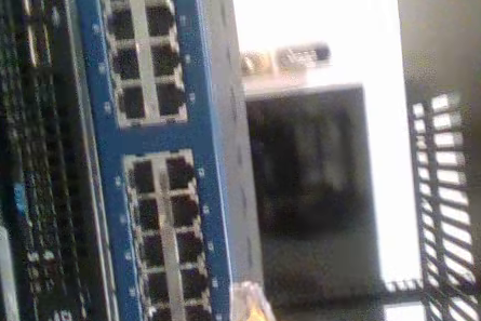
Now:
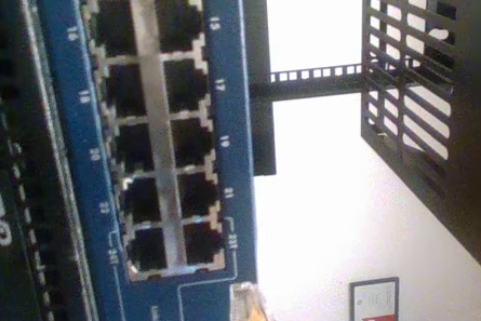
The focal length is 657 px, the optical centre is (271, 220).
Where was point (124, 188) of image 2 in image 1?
[150, 315]
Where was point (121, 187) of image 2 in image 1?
[148, 314]
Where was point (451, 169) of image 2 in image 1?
out of view
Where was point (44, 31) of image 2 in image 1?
[106, 217]
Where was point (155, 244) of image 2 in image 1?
out of view
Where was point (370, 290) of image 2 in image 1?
out of view
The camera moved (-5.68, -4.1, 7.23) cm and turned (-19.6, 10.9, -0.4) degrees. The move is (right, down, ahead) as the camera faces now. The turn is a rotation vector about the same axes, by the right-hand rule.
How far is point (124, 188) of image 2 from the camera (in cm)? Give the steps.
Same point in image 1: (150, 315)
Lens distortion: small
Corrected for the turn = (150, 315) rotated by (19.6, -10.9, 0.4) degrees = (11, 85)
Shift in x = 11 − 124 = -113 px
Pixels from centre = 11 − 271 = -260 px
Depth = (focal length × move right − pixels from centre × move ahead) ÷ shift = (657 × (-5.68) − (-260) × 7.23) ÷ (-113) = (-3731.76 − (-1879.8)) ÷ (-113) = -1851.96 ÷ (-113) = 16.4 cm
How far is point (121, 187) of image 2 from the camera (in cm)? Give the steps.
Same point in image 1: (148, 314)
Lens distortion: small
Corrected for the turn = (148, 314) rotated by (19.6, -10.9, 0.4) degrees = (9, 84)
Shift in x = 9 − 121 = -112 px
Pixels from centre = 9 − 271 = -262 px
Depth = (focal length × move right − pixels from centre × move ahead) ÷ shift = (657 × (-5.68) − (-262) × 7.23) ÷ (-112) = (-3731.76 − (-1894.26)) ÷ (-112) = -1837.5 ÷ (-112) = 16.4 cm
